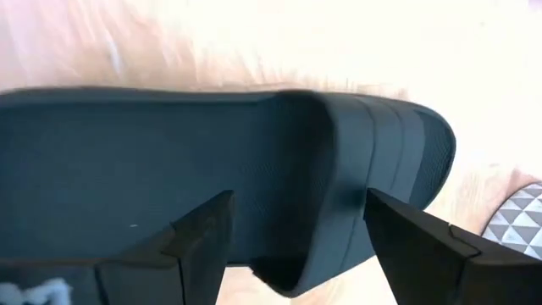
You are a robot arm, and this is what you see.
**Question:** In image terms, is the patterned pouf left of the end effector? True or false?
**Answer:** false

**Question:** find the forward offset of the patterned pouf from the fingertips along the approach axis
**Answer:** 103 millimeters

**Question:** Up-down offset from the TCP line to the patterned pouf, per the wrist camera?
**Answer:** down: 87 millimeters

